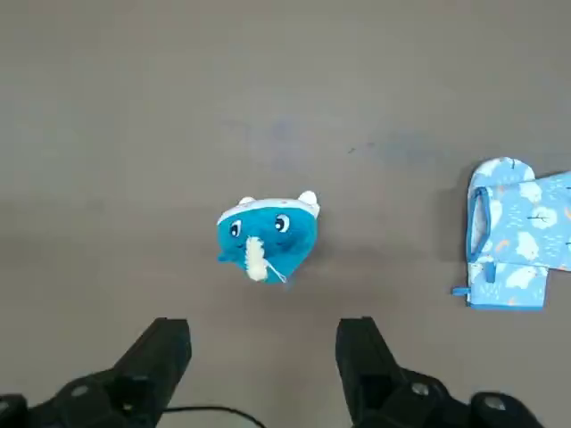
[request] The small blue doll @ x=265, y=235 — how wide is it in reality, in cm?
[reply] Close to 13.3 centimeters.
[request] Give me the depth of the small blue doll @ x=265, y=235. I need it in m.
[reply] Somewhere near 0.438 meters.
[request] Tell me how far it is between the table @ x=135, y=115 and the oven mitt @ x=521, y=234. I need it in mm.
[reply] The distance is about 684 millimeters.
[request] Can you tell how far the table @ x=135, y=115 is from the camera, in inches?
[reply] Around 23.8 inches.
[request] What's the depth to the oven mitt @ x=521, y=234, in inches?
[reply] Roughly 22.0 inches.
